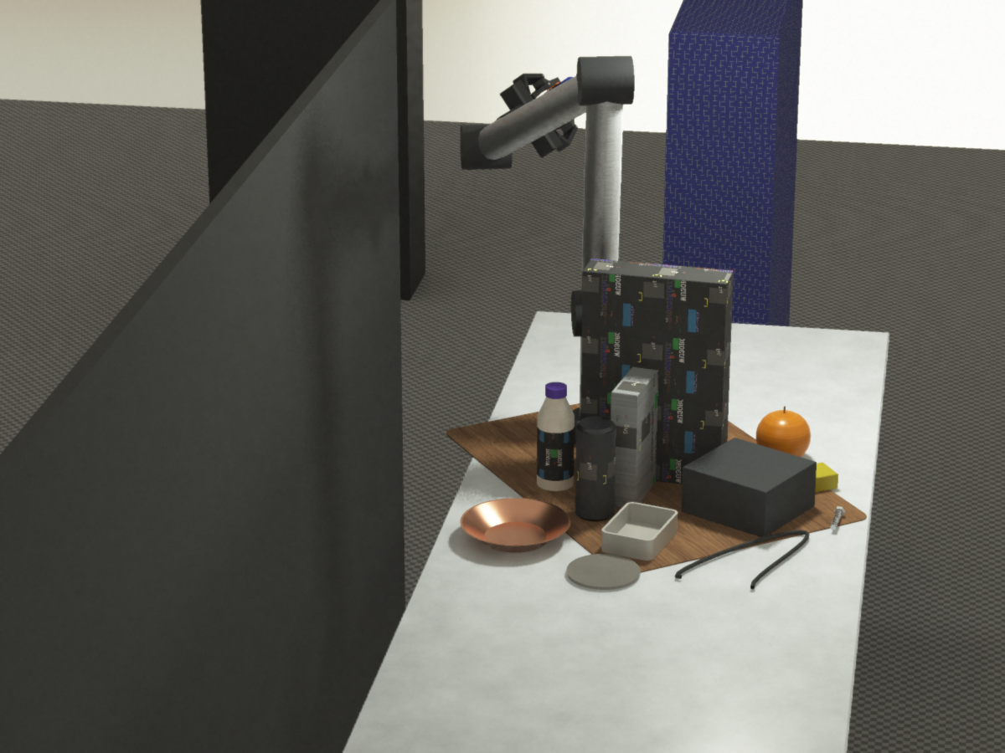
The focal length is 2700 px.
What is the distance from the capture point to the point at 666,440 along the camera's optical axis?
3706mm

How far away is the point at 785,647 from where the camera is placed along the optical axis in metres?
3.292

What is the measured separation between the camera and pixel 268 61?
21.912 ft

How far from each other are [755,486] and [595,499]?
0.214m

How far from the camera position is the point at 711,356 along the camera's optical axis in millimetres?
3642

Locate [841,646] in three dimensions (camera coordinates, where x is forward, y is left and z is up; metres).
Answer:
(3.294, -0.413, -0.329)

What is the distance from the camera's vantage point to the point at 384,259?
424.2 centimetres

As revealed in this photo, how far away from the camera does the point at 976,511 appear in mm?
5706

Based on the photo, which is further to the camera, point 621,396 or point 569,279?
point 569,279

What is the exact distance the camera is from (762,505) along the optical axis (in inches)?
139.82

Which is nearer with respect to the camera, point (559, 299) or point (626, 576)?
point (626, 576)

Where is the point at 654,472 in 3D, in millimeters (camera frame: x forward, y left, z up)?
(3717, -209, -132)

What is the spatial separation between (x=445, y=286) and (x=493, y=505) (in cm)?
336.5

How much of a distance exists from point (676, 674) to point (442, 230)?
421.4 centimetres

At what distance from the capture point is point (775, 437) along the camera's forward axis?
375.3 cm

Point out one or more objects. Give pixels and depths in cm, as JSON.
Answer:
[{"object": "plate", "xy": [515, 524], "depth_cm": 360.2}]

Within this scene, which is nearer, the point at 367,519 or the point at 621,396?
the point at 621,396

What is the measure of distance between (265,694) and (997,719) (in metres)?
1.757
